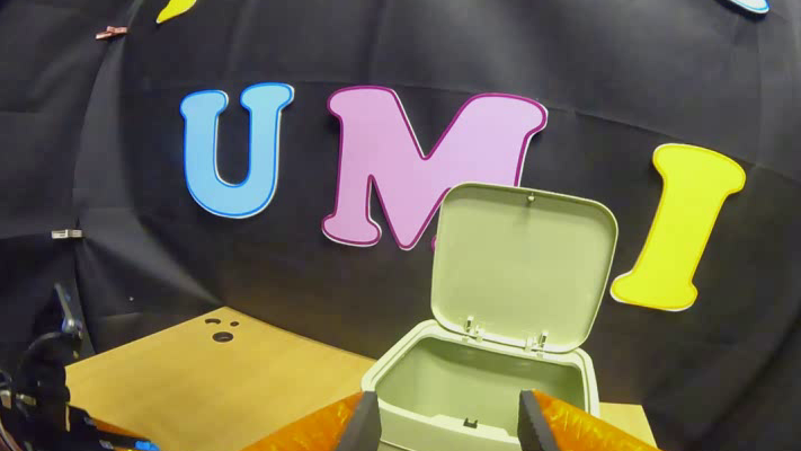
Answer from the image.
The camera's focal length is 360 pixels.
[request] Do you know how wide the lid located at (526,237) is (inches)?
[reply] approx. 7.4 inches
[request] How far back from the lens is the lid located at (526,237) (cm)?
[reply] approx. 36.5 centimeters
